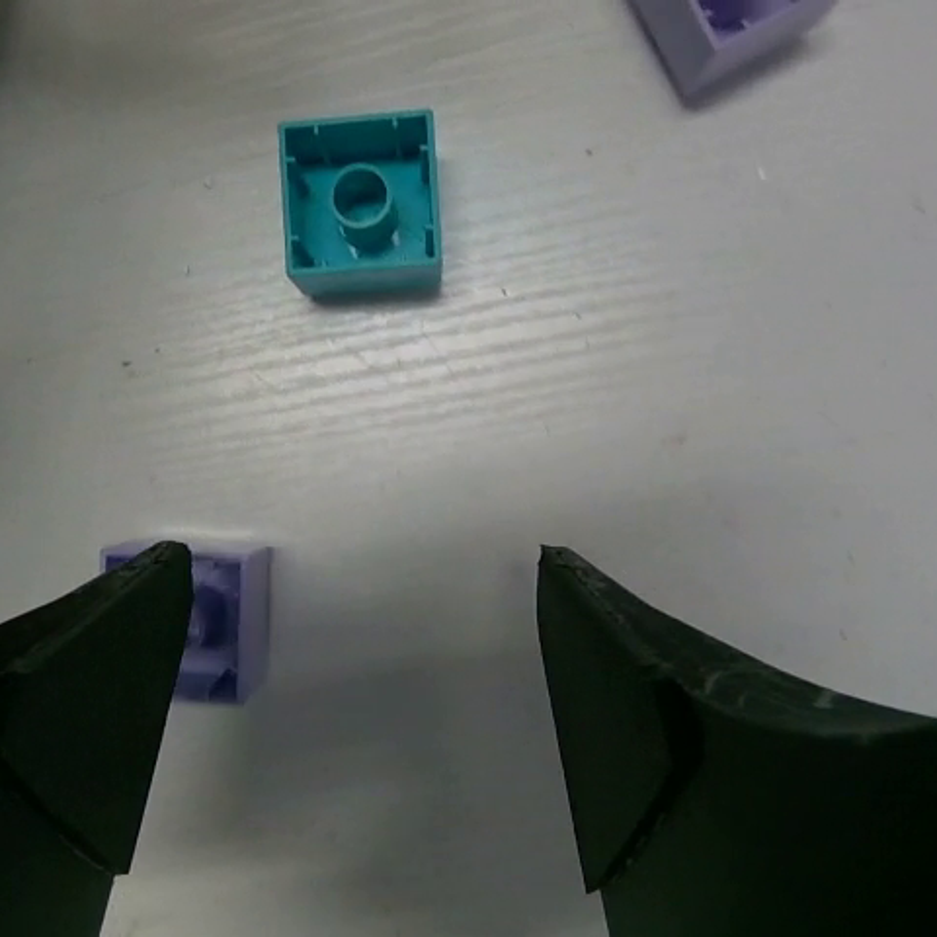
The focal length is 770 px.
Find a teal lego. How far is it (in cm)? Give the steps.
Location: (360, 194)
Opposite edges: (356, 116), (366, 293)
Size in the image = sqrt((366 - 356)^2 + (293 - 116)^2) = 177 px
Physical size: about 3.6 cm
Depth = focal length * physical size / size in the image = 770 * 3.6 / 177 = 15.7 cm
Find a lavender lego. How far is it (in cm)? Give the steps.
Location: (227, 643)
Opposite edges: (220, 702), (230, 544)
Size in the image = sqrt((230 - 220)^2 + (702 - 544)^2) = 158 px
Physical size: about 3.3 cm
Depth = focal length * physical size / size in the image = 770 * 3.3 / 158 = 16.1 cm
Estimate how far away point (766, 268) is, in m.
0.170
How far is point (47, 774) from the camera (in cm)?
8.9
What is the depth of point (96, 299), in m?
0.182
